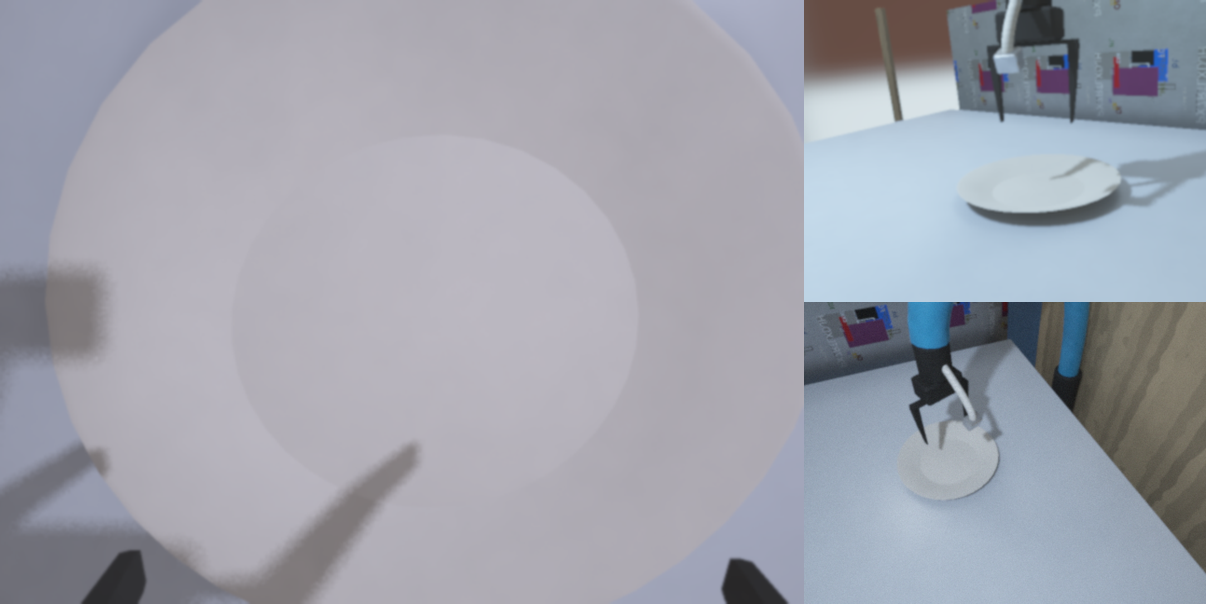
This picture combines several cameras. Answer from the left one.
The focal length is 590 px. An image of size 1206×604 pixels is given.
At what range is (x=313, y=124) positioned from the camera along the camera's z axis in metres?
0.175

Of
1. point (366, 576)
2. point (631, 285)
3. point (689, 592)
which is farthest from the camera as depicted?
point (689, 592)

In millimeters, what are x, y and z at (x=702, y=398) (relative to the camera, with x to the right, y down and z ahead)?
(105, 34, 205)

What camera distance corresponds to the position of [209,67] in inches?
6.29

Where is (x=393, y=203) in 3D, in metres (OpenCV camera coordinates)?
(-0.003, -0.032, 0.188)

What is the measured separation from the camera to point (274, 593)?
22.6 centimetres

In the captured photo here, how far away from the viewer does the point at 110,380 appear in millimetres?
195

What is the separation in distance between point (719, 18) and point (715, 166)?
1.71 inches

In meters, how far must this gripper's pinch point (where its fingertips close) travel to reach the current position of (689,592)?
0.205

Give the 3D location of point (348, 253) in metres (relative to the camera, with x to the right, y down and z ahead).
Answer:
(-0.018, -0.016, 0.194)

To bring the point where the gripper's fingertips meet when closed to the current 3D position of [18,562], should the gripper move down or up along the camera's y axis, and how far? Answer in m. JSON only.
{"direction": "down", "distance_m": 0.061}

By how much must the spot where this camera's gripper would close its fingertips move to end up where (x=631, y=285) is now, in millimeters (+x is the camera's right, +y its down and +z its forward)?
(72, -54, 93)

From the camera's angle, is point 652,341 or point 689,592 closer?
point 652,341

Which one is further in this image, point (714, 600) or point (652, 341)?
point (714, 600)

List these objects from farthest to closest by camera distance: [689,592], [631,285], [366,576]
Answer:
[689,592] > [366,576] > [631,285]

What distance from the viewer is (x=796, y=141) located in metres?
0.165

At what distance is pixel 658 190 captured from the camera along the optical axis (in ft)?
0.597

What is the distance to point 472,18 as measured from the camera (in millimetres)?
159

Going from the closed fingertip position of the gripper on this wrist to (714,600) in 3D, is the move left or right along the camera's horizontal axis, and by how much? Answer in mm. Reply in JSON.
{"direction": "right", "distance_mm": 131}

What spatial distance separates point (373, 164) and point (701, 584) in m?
0.226

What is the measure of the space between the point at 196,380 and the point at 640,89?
0.554 ft

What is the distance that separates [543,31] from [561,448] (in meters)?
0.145

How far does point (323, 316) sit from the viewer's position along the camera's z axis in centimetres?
20.2

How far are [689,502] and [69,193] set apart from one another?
0.757 feet

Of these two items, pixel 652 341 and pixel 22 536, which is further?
pixel 22 536

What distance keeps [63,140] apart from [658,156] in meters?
0.183

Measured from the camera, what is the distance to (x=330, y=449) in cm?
22.2
